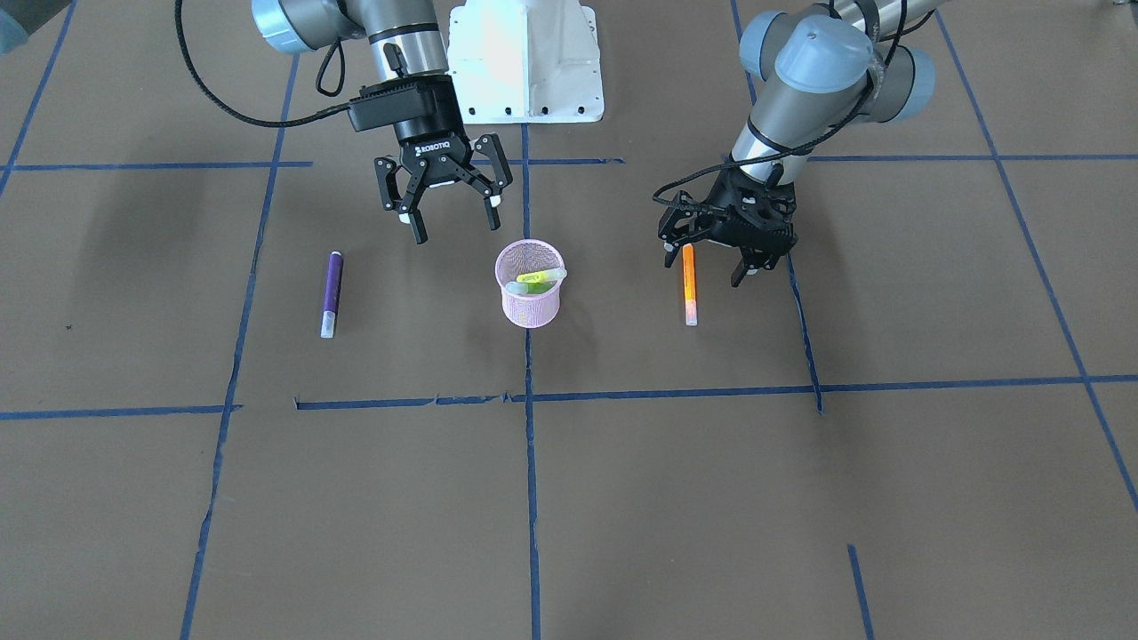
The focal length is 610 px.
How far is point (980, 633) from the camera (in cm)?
73.8
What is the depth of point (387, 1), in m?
0.60
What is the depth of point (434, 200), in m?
0.96
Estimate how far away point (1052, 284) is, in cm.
94.7
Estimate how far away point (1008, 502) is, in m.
0.81
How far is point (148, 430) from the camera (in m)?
0.79
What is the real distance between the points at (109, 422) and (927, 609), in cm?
105.9
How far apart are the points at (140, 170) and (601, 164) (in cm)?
72.5
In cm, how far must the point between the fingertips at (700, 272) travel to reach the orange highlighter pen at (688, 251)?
13.9
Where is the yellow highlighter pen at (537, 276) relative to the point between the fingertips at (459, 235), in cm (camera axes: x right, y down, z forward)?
8.5, 4.0, 11.7
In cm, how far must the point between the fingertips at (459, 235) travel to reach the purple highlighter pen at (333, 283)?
26.8
